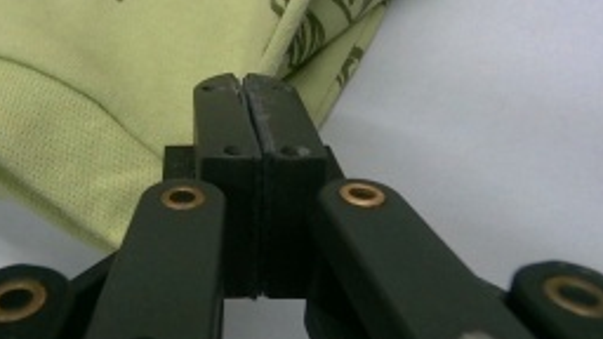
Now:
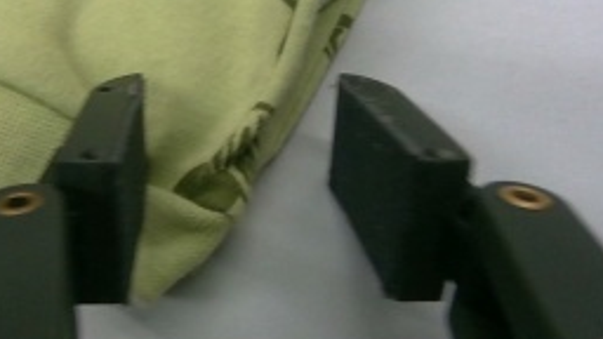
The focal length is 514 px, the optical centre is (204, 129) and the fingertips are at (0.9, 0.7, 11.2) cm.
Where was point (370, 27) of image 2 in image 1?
[379, 59]
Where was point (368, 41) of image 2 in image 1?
[376, 72]
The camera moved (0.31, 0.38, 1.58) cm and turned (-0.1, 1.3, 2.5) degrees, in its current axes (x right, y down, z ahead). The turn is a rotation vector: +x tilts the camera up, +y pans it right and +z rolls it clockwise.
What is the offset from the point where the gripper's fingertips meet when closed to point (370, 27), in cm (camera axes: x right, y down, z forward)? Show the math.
In image 1: (379, 59)
Lens distortion: small
With the camera's turn undone = (379, 59) rotated by (0.1, -1.3, -2.5) degrees = (363, 51)
Shift in y = 51 - 27 = 24 px
Pixels from centre = 51 - 129 = -78 px
Depth = (focal length * move down - pixels from centre * move ahead) / shift = (514 * 0.38 - (-78) * 1.58) / 24 = (195.32 - (-123.24)) / 24 = 318.56 / 24 = 13.3 cm
Right of the camera = (x - centre x) * depth / focal length = (370 - 204) * 13.3 / 514 = 4.3 cm
Down from the camera = (y - centre y) * depth / focal length = (27 - 129) * 13.3 / 514 = -2.6 cm
Offset = (right, down, depth) - fingertips = (4.3, -2.6, 13.3) - (0.9, 0.7, 11.2) = (3.4, -3.3, 2.1) cm
If I closed now, would that point be between the fingertips? no
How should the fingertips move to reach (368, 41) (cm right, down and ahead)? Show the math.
In image 1: (376, 72)
Lens distortion: small
With the camera's turn undone = (376, 72) rotated by (0.1, -1.3, -2.5) degrees = (361, 64)
Shift in y = 64 - 41 = 23 px
Pixels from centre = 64 - 129 = -65 px
Depth = (focal length * move down - pixels from centre * move ahead) / shift = (514 * 0.38 - (-65) * 1.58) / 23 = (195.32 - (-102.7)) / 23 = 298.02 / 23 = 13.0 cm
Right of the camera = (x - centre x) * depth / focal length = (368 - 204) * 13.0 / 514 = 4.1 cm
Down from the camera = (y - centre y) * depth / focal length = (41 - 129) * 13.0 / 514 = -2.2 cm
Offset = (right, down, depth) - fingertips = (4.1, -2.2, 13.0) - (0.9, 0.7, 11.2) = (3.2, -2.9, 1.8) cm
If I closed now, would that point be between the fingertips? no
